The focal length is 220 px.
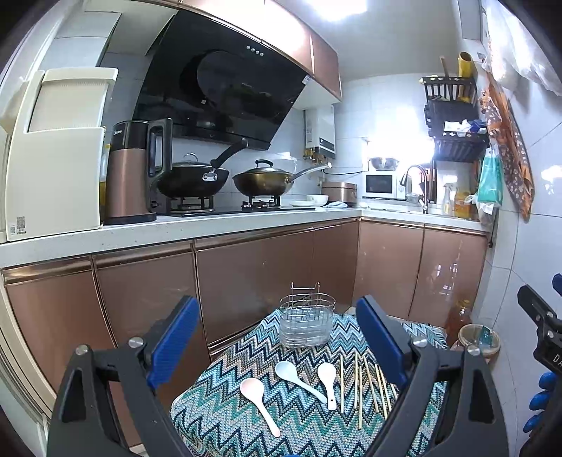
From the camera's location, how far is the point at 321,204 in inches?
64.54

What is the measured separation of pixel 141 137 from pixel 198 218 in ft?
0.87

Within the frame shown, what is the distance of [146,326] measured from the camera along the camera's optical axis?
1.393 ft

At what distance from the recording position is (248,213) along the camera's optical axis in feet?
2.23

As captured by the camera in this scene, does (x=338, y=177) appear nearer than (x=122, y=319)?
No

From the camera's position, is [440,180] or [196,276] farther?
[440,180]

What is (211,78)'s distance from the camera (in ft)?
2.27

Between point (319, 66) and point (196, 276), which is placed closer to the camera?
point (196, 276)

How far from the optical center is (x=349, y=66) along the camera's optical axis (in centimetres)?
148.9

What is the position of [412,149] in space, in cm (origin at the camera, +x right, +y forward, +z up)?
(119.0, 152.6, 76.7)

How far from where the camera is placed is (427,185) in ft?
4.67

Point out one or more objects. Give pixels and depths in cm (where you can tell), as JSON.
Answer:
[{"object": "lidded jar", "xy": [479, 339]}, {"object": "bottle", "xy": [458, 316]}, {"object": "zigzag cloth", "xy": [246, 415], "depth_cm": 30.6}, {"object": "counter", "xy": [176, 227], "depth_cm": 46.6}, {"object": "wire utensil holder", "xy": [306, 322]}, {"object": "kettle", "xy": [132, 172], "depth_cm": 41.4}]

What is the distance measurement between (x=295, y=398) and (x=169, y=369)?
0.40 meters

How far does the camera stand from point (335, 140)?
77.94 inches

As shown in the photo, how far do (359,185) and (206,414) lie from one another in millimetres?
2018

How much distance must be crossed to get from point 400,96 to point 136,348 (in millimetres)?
2297

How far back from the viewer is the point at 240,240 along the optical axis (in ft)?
2.08

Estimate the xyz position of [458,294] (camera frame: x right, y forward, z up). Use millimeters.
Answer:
(1147, 978, -368)
